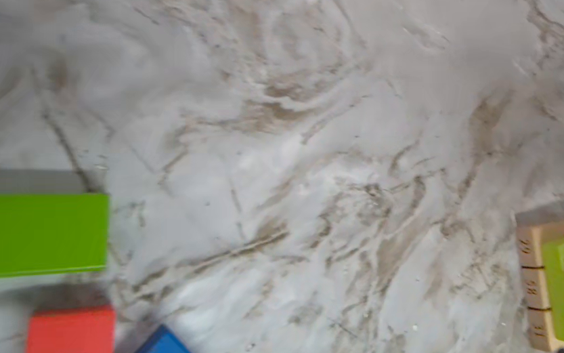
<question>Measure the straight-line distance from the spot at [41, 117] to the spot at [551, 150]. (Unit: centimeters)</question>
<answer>34.6</answer>
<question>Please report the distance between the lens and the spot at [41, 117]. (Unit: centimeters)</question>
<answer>21.0</answer>
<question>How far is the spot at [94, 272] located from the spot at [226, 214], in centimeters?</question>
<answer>6.2</answer>
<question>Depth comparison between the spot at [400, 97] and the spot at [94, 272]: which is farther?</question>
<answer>spot at [400, 97]</answer>
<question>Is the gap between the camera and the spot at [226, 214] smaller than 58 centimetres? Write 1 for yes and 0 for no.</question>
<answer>1</answer>
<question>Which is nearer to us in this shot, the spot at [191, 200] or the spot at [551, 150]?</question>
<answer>spot at [191, 200]</answer>
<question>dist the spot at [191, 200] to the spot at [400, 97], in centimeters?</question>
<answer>14.5</answer>
